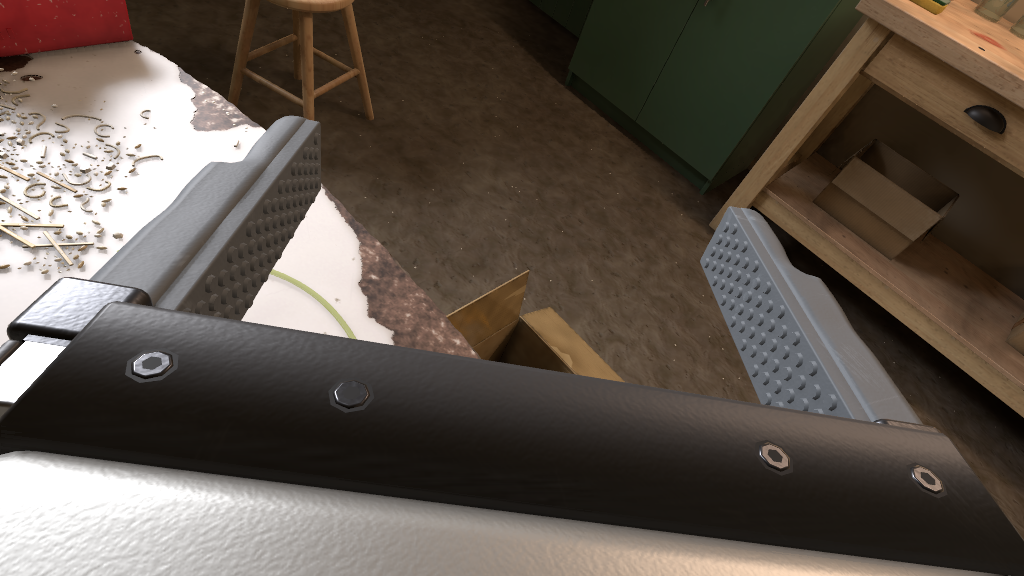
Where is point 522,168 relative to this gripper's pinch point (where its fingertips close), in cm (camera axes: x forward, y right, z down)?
(180.8, 3.4, -40.6)

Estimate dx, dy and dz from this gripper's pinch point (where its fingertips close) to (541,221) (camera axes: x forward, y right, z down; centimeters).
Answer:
(165.6, 9.4, -19.6)

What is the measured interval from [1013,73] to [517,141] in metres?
1.398

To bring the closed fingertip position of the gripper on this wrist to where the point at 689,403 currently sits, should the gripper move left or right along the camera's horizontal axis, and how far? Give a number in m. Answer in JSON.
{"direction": "right", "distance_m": 0.019}

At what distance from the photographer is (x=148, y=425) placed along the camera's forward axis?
5.2 cm

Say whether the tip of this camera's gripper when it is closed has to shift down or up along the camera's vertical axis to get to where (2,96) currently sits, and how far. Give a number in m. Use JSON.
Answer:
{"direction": "up", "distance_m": 0.182}

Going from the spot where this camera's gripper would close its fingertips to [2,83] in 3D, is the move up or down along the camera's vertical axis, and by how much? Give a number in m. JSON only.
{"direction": "up", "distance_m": 0.201}

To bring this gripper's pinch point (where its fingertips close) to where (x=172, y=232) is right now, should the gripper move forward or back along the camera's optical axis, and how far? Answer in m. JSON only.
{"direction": "back", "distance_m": 0.058}

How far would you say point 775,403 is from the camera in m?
0.114

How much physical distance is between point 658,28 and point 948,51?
3.047 feet

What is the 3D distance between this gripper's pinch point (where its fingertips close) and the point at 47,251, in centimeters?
54.4

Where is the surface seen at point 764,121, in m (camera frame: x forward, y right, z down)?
(2.003, 0.933, -0.615)

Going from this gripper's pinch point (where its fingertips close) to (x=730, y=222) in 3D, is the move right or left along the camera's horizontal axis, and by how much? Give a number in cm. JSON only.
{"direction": "right", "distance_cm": 5.6}

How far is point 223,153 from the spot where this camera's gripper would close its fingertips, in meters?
0.594

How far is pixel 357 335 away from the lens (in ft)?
1.718

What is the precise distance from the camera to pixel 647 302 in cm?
170.4

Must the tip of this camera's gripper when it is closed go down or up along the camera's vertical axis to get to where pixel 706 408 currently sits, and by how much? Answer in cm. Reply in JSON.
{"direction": "down", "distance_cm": 4.1}

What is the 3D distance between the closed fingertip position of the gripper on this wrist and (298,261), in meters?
0.465

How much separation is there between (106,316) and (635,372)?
152.5 centimetres

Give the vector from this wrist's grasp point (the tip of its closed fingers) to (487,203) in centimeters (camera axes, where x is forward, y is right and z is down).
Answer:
(163.8, -8.5, -25.4)
